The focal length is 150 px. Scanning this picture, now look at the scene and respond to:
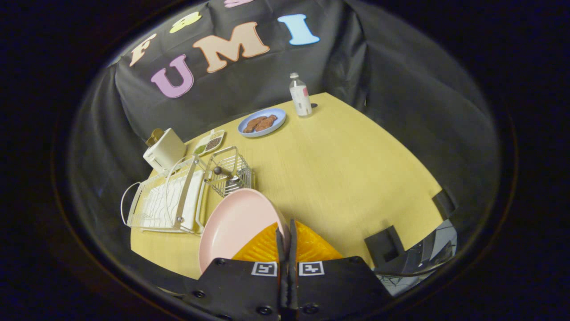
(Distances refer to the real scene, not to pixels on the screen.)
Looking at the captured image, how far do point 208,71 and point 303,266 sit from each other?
3.128 feet

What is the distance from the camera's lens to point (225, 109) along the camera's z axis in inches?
30.77

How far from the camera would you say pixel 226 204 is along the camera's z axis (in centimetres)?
23.7

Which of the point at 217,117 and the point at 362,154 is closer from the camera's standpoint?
the point at 362,154

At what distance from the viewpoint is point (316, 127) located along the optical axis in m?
0.495

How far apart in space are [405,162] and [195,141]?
941 millimetres

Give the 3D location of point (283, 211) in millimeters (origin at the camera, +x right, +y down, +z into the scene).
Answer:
(-8, 119, 323)

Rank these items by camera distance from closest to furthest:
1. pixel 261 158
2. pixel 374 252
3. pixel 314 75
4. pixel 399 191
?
pixel 374 252 < pixel 399 191 < pixel 261 158 < pixel 314 75

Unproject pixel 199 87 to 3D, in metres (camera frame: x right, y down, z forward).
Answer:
(-0.517, -0.536, 0.623)

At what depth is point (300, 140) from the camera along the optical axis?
18.42 inches

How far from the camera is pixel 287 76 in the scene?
660 mm

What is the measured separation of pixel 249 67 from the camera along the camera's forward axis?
592 mm

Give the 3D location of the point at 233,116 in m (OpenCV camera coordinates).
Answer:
(-0.338, -0.365, 0.829)

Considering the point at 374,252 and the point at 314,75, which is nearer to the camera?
the point at 374,252

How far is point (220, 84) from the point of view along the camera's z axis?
0.643 m

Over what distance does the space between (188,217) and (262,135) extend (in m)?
0.419

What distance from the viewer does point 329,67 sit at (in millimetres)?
604

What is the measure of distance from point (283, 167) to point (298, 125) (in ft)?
0.711

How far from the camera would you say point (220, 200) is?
377 millimetres

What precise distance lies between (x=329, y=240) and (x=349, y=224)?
0.056 metres

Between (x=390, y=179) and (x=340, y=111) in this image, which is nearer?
(x=390, y=179)

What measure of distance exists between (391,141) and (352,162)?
164 millimetres

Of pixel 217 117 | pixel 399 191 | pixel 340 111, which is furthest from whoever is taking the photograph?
pixel 217 117
